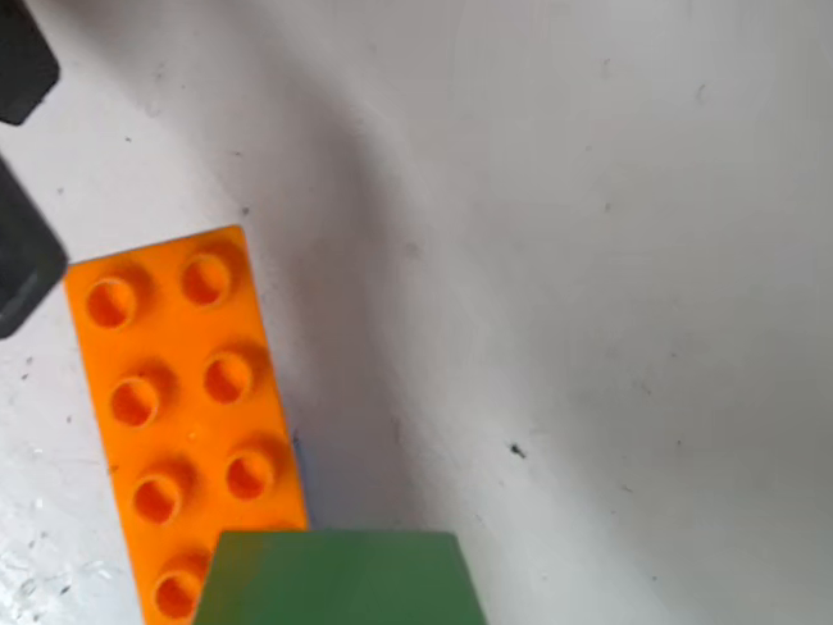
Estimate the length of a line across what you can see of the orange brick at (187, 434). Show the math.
True span ≈ 3.1 cm
Edge pixels: (105, 453), (282, 413)
Span in the image = √((282 - 105)² + (453 - 413)²) = 181 px
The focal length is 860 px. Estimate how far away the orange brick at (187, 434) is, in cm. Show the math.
Distance = focal length · true span / span in the image = 860 · 3.1 / 181 = 14.7 cm
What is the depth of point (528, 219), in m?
0.209
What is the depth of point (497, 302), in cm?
21.0
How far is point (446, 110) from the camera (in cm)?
20.6
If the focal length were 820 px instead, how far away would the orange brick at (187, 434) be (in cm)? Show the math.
Distance = focal length · true span / span in the image = 820 · 3.1 / 181 = 14.0 cm
